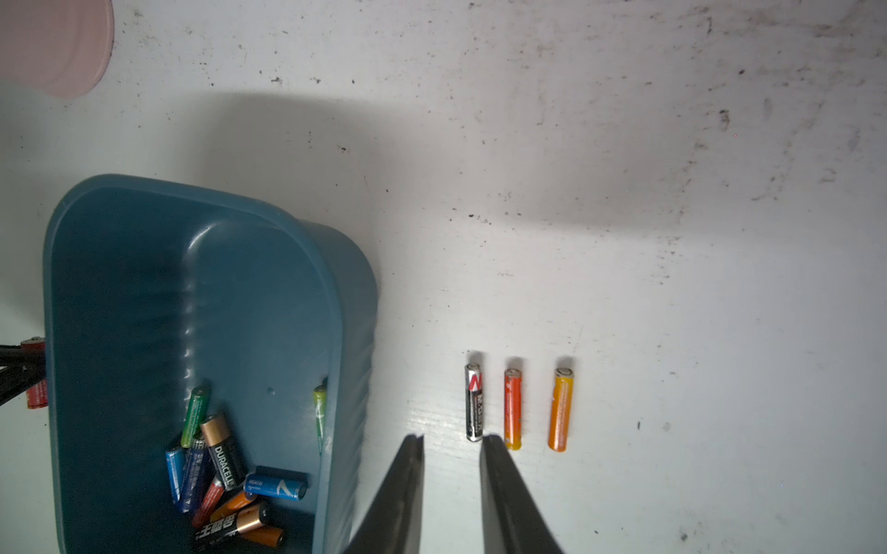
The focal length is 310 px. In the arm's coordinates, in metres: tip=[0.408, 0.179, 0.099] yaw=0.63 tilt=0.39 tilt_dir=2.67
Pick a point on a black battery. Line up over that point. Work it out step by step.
Black battery: pixel (473, 402)
Spot straight below the gripper: (473, 348)
Gap right in the image ~ 0.001 m
Gap up in the image ~ -0.027 m
Image right, in the arm's axes = (cos(yaw), sin(yaw)) = (cos(0.63), sin(0.63)) = (0.808, 0.589)
Image up, in the arm's axes = (-sin(yaw), cos(yaw)) = (-0.589, 0.808)
Move = gap right * image right + gap up * image up = 0.001 * (0.808, 0.589) + (-0.027) * (-0.589, 0.808) = (0.017, -0.021) m
New position = tip + move = (0.408, 0.179) + (0.017, -0.021) = (0.425, 0.158) m
Distance to move = sqrt(0.017**2 + (-0.021)**2) = 0.027 m
Lined up before the move (within 0.02 m)? 0.027 >= 0.02, so no
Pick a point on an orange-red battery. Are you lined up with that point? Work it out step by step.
Orange-red battery: pixel (513, 408)
Spot straight below the gripper: (473, 348)
Gap right in the image ~ 0.024 m
Gap up in the image ~ -0.028 m
Image right, in the arm's axes = (cos(yaw), sin(yaw)) = (cos(0.63), sin(0.63)) = (0.808, 0.589)
Image up, in the arm's axes = (-sin(yaw), cos(yaw)) = (-0.589, 0.808)
Move = gap right * image right + gap up * image up = 0.024 * (0.808, 0.589) + (-0.028) * (-0.589, 0.808) = (0.036, -0.008) m
New position = tip + move = (0.408, 0.179) + (0.036, -0.008) = (0.444, 0.171) m
Distance to move = sqrt(0.036**2 + (-0.008)**2) = 0.037 m
Lined up (within 0.02 m)? 0.037 >= 0.02, so no
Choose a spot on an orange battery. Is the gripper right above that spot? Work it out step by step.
Orange battery: pixel (561, 408)
Spot straight below the gripper: (473, 348)
Gap right in the image ~ 0.050 m
Gap up in the image ~ -0.025 m
Image right, in the arm's axes = (cos(yaw), sin(yaw)) = (cos(0.63), sin(0.63)) = (0.808, 0.589)
Image up, in the arm's axes = (-sin(yaw), cos(yaw)) = (-0.589, 0.808)
Move = gap right * image right + gap up * image up = 0.050 * (0.808, 0.589) + (-0.025) * (-0.589, 0.808) = (0.055, 0.009) m
New position = tip + move = (0.408, 0.179) + (0.055, 0.009) = (0.463, 0.188) m
Distance to move = sqrt(0.055**2 + 0.009**2) = 0.056 m
Lined up (within 0.02 m)? 0.056 >= 0.02, so no
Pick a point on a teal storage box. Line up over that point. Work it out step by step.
Teal storage box: pixel (120, 288)
Spot straight below the gripper: (473, 348)
Gap right in the image ~ -0.206 m
Gap up in the image ~ 0.034 m
Image right, in the arm's axes = (cos(yaw), sin(yaw)) = (cos(0.63), sin(0.63)) = (0.808, 0.589)
Image up, in the arm's axes = (-sin(yaw), cos(yaw)) = (-0.589, 0.808)
Move = gap right * image right + gap up * image up = -0.206 * (0.808, 0.589) + 0.034 * (-0.589, 0.808) = (-0.186, -0.094) m
New position = tip + move = (0.408, 0.179) + (-0.186, -0.094) = (0.222, 0.085) m
Distance to move = sqrt((-0.186)**2 + (-0.094)**2) = 0.208 m
Lined up before the move (within 0.02 m)? 0.208 >= 0.02, so no
